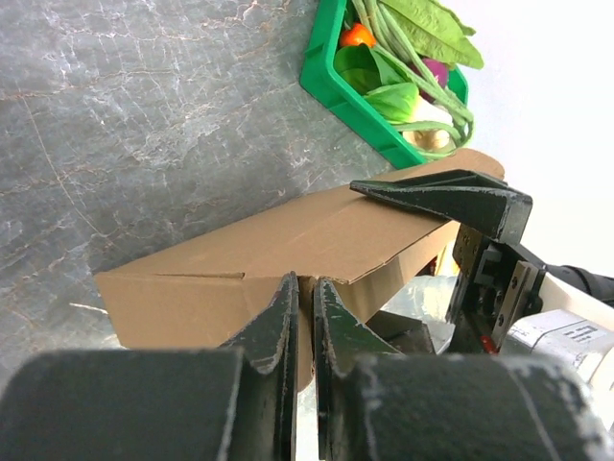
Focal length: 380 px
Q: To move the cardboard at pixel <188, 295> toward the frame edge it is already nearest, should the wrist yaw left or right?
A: right
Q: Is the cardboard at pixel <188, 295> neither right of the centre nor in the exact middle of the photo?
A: yes
